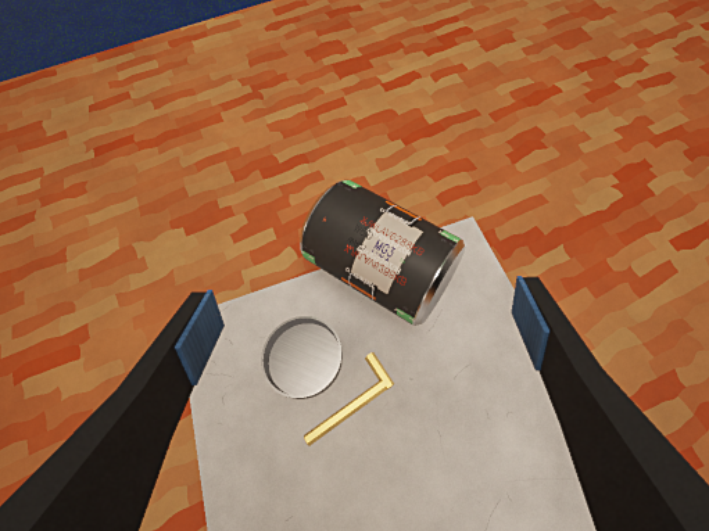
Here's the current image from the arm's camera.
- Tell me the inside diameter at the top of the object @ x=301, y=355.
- ~2 inches
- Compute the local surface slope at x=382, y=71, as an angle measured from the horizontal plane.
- ~0°
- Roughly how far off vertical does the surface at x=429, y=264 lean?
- ~80°
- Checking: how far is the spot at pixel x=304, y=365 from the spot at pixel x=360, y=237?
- ~4 inches
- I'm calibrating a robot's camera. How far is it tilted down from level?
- ~65°
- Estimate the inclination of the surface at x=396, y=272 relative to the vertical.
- ~55°
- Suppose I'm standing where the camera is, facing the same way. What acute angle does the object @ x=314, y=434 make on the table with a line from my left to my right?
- ~32°
